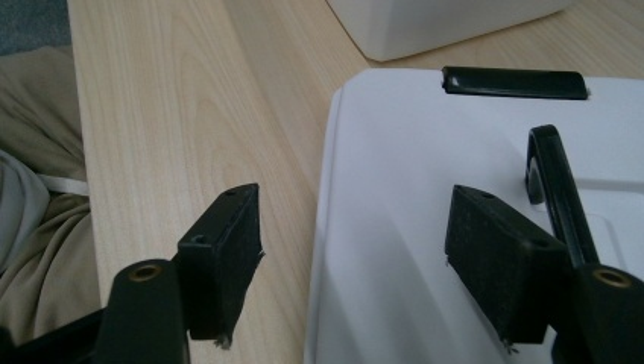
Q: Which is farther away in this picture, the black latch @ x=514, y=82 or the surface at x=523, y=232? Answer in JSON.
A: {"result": "black latch @ x=514, y=82"}
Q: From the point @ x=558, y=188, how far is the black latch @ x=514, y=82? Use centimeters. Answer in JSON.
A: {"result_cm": 9.7}
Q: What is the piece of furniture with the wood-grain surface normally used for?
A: It is a table, which is normally used to support objects or to provide a work surface.
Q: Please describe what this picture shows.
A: The picture shows the black jaws of a gripper above a white plastic object with black fittings, which rests on a pale wood-grain table beside another white object, with part of a person in khaki clothing visible at the left.
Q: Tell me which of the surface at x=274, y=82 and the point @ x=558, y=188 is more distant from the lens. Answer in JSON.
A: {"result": "surface at x=274, y=82"}
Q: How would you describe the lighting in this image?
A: Somewhat dim, even indoor lighting
